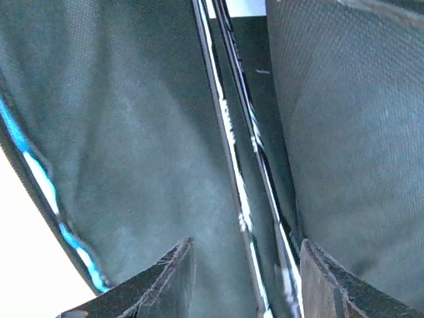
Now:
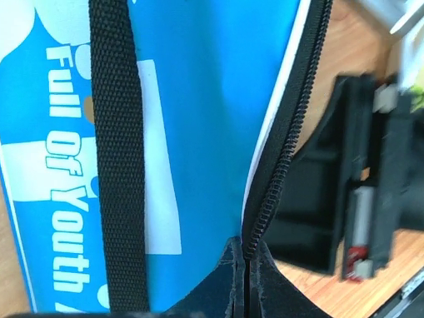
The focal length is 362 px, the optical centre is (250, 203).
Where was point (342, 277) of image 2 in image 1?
moved
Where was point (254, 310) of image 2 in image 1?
on the gripper
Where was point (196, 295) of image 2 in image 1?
on the gripper
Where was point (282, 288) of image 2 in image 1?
on the gripper
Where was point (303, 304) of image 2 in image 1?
on the gripper
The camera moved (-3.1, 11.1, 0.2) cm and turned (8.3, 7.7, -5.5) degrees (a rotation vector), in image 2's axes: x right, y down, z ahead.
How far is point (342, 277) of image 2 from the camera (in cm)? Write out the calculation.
Match in image 1: it moved, so can't triangulate
Depth by eye: about 18.0 cm
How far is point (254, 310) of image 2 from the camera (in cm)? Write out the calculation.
Match in image 1: it moves with the camera, so can't triangulate
Depth by eye: about 8.1 cm
